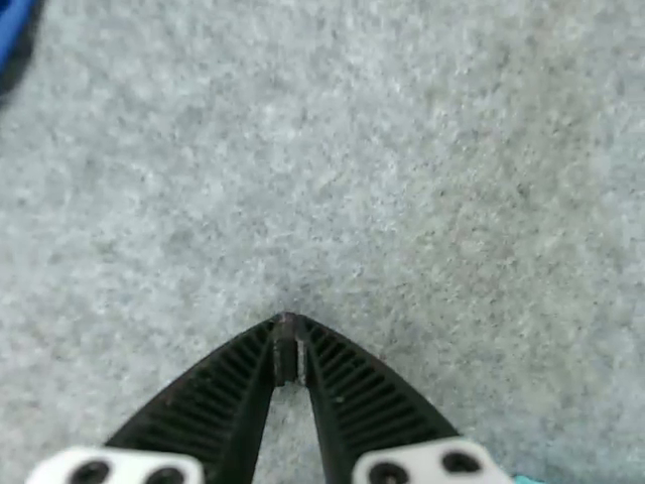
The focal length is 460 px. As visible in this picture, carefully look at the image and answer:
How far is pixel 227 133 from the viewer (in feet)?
0.363

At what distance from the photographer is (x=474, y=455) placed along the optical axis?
2.93 inches

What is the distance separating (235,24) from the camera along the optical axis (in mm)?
107

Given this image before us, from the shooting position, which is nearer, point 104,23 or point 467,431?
point 104,23

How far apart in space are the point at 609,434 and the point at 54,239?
16.6cm

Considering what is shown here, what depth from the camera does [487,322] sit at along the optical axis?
0.128 m

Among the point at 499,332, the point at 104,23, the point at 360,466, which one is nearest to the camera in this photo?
the point at 360,466

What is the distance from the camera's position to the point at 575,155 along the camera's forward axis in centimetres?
12.4

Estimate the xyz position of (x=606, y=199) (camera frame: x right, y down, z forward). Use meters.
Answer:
(0.082, -0.011, 0.128)

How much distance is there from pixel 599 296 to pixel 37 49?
158 millimetres

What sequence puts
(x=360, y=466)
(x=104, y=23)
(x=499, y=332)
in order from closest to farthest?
(x=360, y=466) < (x=104, y=23) < (x=499, y=332)

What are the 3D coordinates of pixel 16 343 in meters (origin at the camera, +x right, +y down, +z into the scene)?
(-0.071, 0.025, 0.111)

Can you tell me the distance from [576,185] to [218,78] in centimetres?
9.9

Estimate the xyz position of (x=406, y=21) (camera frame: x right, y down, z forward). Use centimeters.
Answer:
(2.3, -5.3, 11.3)

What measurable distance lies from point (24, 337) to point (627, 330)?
6.46 inches

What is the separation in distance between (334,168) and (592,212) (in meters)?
0.074

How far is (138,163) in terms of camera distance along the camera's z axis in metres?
0.109

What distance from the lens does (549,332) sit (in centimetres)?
13.2

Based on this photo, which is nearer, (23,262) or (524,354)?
(23,262)

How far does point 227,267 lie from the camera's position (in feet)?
0.379

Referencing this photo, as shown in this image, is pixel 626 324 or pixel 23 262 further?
pixel 626 324

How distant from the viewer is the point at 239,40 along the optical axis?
0.108 m

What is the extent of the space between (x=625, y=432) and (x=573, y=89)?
10.5 centimetres
